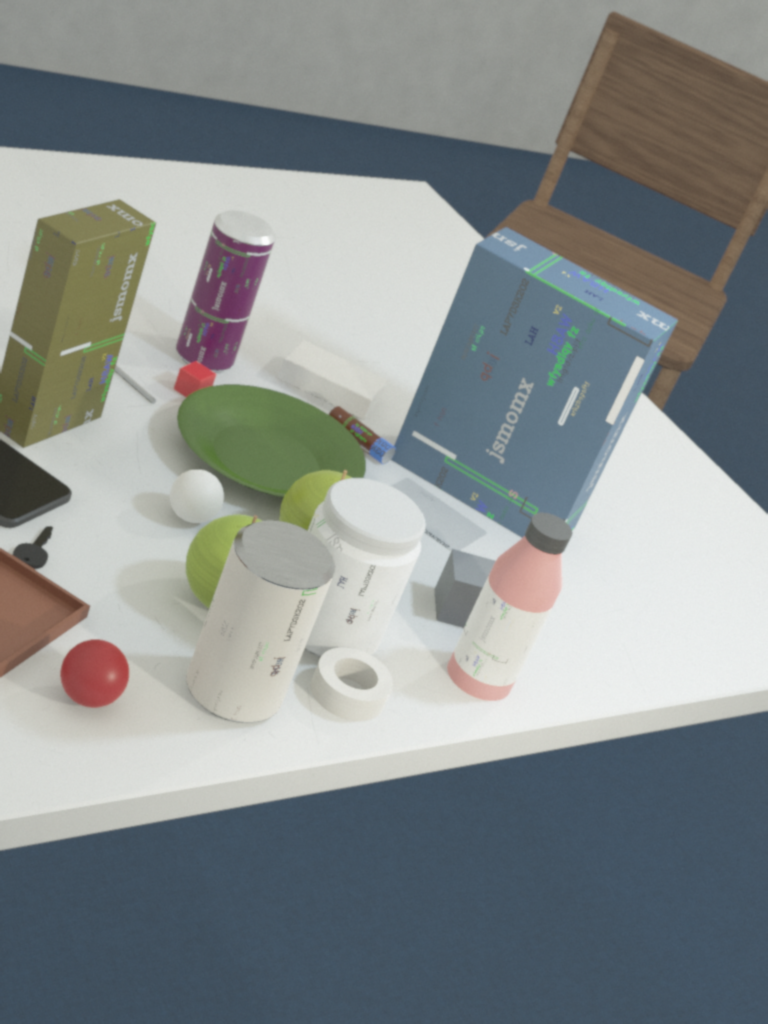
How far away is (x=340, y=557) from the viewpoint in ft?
3.579

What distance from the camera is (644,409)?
1.639 metres

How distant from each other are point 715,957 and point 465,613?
1.298 metres

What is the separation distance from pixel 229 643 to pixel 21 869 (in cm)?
112.8

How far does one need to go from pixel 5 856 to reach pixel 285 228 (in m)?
0.882

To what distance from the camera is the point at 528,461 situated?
4.363ft

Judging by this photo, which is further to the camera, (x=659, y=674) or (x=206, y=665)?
(x=659, y=674)

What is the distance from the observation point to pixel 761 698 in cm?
130.6

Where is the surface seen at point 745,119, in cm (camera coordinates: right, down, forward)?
(66.6, -72.3, 299.9)

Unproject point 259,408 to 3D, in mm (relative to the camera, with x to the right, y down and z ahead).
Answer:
(-104, -87, 1364)

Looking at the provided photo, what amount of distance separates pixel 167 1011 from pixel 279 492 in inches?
36.03

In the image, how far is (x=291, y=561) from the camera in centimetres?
100.6

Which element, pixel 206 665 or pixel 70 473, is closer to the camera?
pixel 206 665

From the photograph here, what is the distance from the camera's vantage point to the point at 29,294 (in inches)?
46.07

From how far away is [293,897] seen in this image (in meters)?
2.142

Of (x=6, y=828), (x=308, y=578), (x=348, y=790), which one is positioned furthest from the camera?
(x=348, y=790)

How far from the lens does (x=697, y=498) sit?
1522 mm
